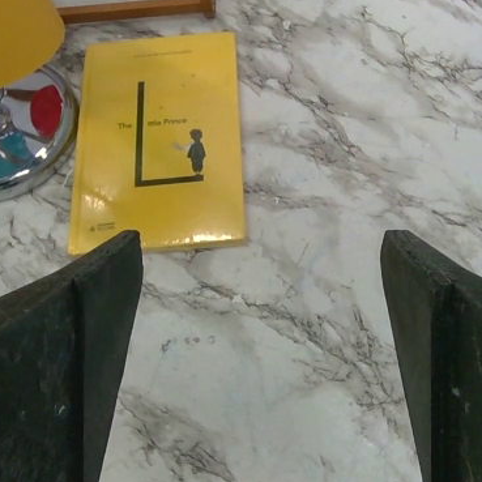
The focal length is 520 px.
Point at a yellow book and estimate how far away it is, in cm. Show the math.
Pixel: (160, 157)
Opposite edges: (77, 147), (240, 138)
Size in pixels = sqrt((240 - 77)**2 + (147 - 138)**2) = 163 px
True size ~ 14.7 cm
Distance = focal length * true size / size in pixels = 520 * 14.7 / 163 = 46.9 cm
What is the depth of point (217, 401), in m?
0.386
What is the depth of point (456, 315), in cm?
9.0
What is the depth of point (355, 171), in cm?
45.9
